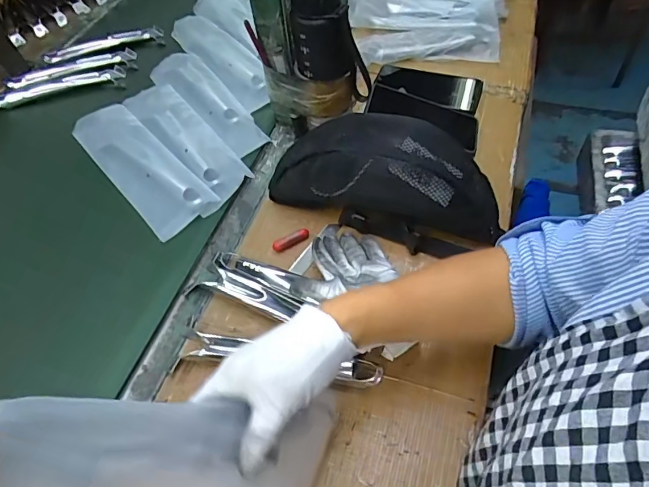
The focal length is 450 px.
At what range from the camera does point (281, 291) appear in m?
0.498

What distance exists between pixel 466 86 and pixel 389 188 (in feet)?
1.024

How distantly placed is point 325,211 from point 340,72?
7.12 inches

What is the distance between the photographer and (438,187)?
501mm

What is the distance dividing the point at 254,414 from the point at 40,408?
0.417ft

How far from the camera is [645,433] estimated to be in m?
0.192

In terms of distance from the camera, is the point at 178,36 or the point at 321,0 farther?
the point at 178,36

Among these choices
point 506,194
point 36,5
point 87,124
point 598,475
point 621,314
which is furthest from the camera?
point 36,5

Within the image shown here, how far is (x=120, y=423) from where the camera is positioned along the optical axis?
0.264m

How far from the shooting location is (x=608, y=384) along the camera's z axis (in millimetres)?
219

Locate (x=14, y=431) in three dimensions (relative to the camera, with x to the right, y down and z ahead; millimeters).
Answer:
(-151, 92, 218)

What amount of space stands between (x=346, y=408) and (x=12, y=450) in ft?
0.942

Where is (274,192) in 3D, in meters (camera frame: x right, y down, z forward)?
(-0.065, -0.067, 0.586)

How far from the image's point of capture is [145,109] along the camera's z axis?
0.710 metres

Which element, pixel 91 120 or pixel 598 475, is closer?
pixel 598 475

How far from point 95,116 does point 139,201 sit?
19.2 centimetres

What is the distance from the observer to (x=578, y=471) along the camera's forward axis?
214 millimetres

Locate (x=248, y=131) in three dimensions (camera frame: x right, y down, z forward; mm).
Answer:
(-114, -168, 673)

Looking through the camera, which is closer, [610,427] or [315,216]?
[610,427]

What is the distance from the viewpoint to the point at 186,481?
286 millimetres

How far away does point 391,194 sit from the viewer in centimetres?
52.9

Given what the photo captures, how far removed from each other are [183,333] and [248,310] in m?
0.074

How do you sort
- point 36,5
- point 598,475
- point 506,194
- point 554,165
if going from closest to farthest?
point 598,475 < point 506,194 < point 36,5 < point 554,165
